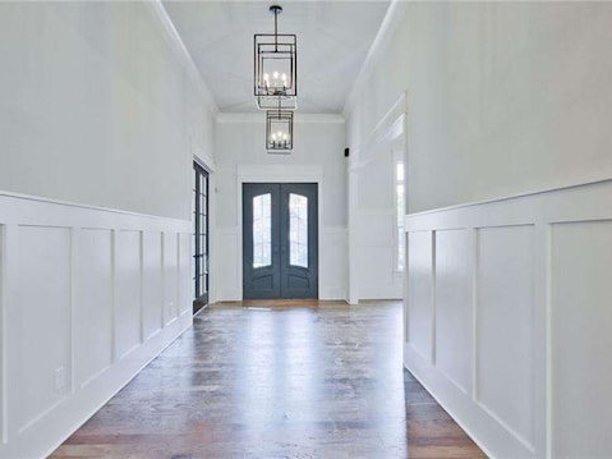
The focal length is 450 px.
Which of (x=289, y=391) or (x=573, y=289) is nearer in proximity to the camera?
(x=573, y=289)

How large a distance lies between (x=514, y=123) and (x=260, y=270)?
631 centimetres

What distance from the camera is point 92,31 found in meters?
2.79

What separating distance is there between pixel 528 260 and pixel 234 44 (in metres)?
4.17

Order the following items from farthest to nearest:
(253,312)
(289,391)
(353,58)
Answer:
1. (253,312)
2. (353,58)
3. (289,391)

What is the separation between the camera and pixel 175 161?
5.05m

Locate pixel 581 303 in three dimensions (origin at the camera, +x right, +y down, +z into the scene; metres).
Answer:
(0.91, 0.24, 1.49)

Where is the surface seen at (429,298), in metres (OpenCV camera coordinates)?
(0.85, 0.48, 3.11)

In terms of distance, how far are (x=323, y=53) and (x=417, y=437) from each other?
432 centimetres

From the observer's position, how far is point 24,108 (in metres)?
2.08

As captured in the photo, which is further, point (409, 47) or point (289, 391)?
point (409, 47)

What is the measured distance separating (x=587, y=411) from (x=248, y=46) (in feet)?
15.5

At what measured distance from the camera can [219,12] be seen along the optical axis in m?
4.25

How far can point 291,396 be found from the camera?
295 cm

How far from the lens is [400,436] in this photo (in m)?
2.37

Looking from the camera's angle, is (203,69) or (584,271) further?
(203,69)

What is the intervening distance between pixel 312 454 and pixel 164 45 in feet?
13.2

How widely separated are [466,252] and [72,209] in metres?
2.17

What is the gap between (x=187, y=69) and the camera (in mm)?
5451

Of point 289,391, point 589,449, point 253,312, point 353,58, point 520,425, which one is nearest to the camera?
point 589,449

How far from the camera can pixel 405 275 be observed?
377cm

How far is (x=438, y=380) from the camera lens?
2885 mm

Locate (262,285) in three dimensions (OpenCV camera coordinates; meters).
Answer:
(-0.77, 0.99, 7.96)
